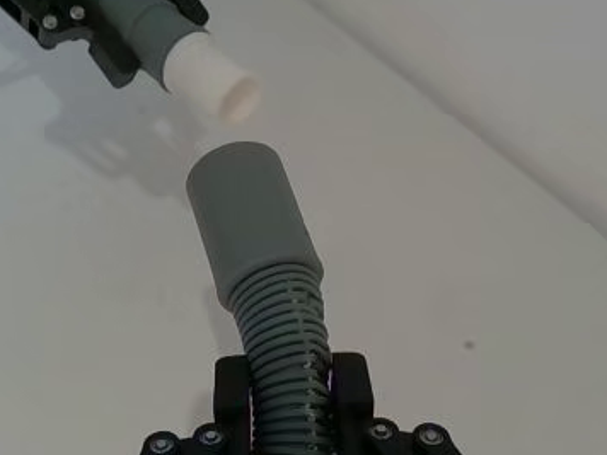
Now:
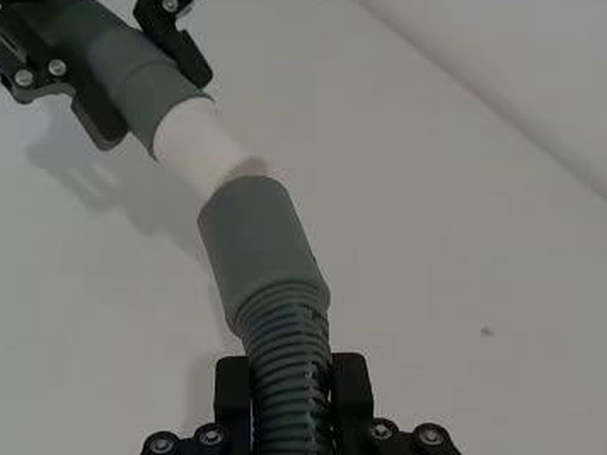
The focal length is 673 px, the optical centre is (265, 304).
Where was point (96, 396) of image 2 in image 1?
[96, 411]
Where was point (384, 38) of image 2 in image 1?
[373, 74]
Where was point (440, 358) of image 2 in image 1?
[431, 374]
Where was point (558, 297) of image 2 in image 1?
[546, 314]
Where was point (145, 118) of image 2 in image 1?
moved
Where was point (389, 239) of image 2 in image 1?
[380, 261]
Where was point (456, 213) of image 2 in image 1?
[445, 236]
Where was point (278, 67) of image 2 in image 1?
[272, 102]
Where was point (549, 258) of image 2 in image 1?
[537, 277]
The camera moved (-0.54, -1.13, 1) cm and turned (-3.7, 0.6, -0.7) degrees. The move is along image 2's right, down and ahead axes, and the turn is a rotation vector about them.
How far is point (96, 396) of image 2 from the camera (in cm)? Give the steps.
Same point in image 1: (96, 411)
Lens distortion: small
Corrected for the turn = (96, 411) rotated by (3.7, -0.6, 0.7) degrees = (89, 365)
Parallax in y = 365 − 396 = -31 px
Pixels from centre = 365 − 304 = 61 px
Depth = (focal length × move down − pixels from centre × move ahead) / parallax = (673 × (-1.13) − 61 × 1) / (-31) = (-760.49 − 61) / (-31) = -821.49 / (-31) = 26.5 cm
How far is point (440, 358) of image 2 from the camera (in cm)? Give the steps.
Same point in image 1: (431, 374)
Lens distortion: small
Corrected for the turn = (431, 374) rotated by (3.7, -0.6, 0.7) degrees = (422, 332)
Parallax in y = 332 − 358 = -26 px
Pixels from centre = 332 − 304 = 28 px
Depth = (focal length × move down − pixels from centre × move ahead) / parallax = (673 × (-1.13) − 28 × 1) / (-26) = (-760.49 − 28) / (-26) = -788.49 / (-26) = 30.3 cm
